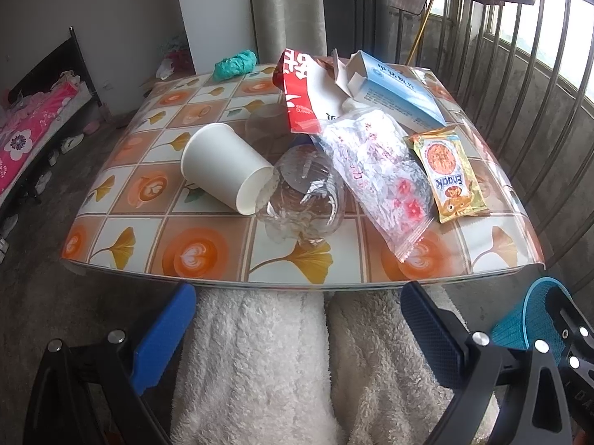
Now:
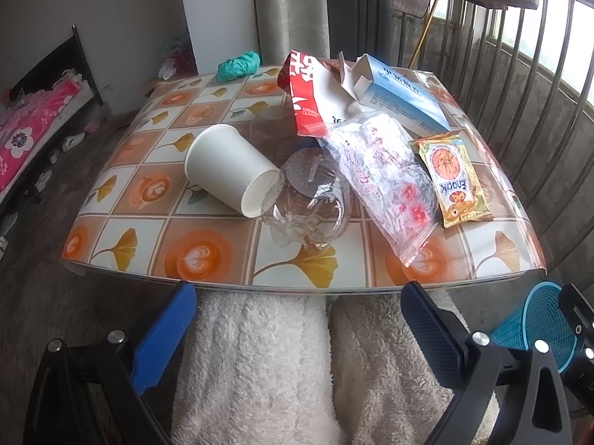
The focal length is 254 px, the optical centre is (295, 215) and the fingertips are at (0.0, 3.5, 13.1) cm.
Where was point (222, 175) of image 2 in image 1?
[217, 173]
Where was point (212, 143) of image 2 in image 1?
[208, 142]
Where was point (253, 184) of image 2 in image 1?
[248, 181]
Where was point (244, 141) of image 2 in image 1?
[239, 139]
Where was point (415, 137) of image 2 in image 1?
[410, 132]
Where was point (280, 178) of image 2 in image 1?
[274, 175]
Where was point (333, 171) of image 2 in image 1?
[326, 167]
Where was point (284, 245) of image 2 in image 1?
[279, 241]
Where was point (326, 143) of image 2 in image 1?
[319, 139]
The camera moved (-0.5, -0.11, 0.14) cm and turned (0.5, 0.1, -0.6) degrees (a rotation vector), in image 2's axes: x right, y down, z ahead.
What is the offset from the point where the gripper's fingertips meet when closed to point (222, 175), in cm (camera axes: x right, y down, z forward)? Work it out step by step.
In image 1: (217, 173)
Lens distortion: small
Corrected for the turn = (217, 173) rotated by (-0.5, -0.1, 0.6) degrees = (217, 174)
Parallax in x = 217 − 222 = -5 px, too small to triangulate
Depth ≈ 21.7 cm
Right of the camera ≈ -6.5 cm
Down from the camera ≈ -3.6 cm
Offset = (right, down, depth) − fingertips = (-6.5, -3.6, 21.7) − (0.0, 3.5, 13.1) = (-6.5, -7.1, 8.6) cm
Between the fingers? no
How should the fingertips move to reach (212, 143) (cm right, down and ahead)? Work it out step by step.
In image 1: (208, 142)
Lens distortion: small
Corrected for the turn = (208, 142) rotated by (-0.5, -0.1, 0.6) degrees = (208, 143)
Parallax in x = 208 − 212 = -4 px, too small to triangulate
Depth ≈ 22.5 cm
Right of the camera ≈ -7.8 cm
Down from the camera ≈ -6.8 cm
Offset = (right, down, depth) − fingertips = (-7.8, -6.8, 22.5) − (0.0, 3.5, 13.1) = (-7.8, -10.3, 9.4) cm
Between the fingers? no
